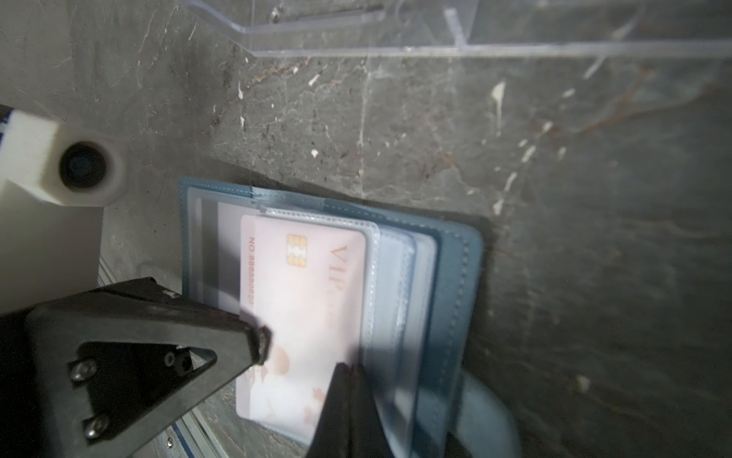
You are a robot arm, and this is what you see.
1. How far is the pink-white credit card near (304, 286) from me, looking through this camera, in centimetres?
~9.5 cm
2. Guess how far the surface at (522, 241) is from the lens. [centimetres]
~6.6 cm
3. The surface at (544, 368): more than 4 cm from the lens or not? True or false?
true
4. Which of the two, the surface at (338, 159) or the card holder near (456, 278), is further from the camera?
the surface at (338, 159)
